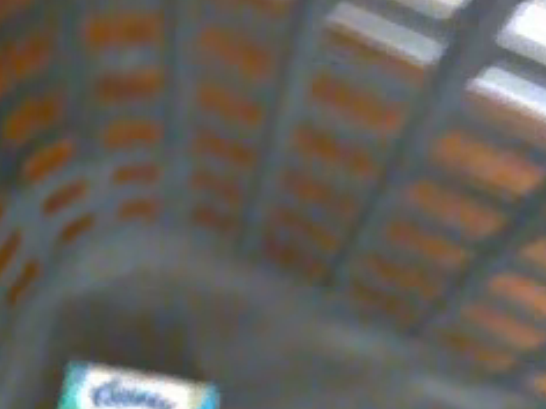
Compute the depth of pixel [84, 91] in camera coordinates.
Around 0.219 metres.
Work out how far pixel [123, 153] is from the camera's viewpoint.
0.248 metres or so.
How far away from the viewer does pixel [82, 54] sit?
It's about 0.209 metres away.
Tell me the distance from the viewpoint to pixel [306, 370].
The camera is 0.283 metres from pixel [306, 370].
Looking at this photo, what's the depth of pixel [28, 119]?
About 0.213 metres from the camera.
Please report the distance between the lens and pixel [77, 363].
0.250 metres, roughly.
